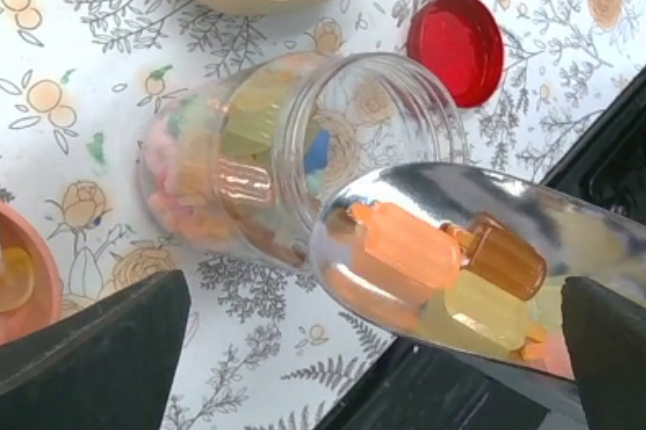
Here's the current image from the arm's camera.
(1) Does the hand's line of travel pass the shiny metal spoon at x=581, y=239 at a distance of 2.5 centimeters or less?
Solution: no
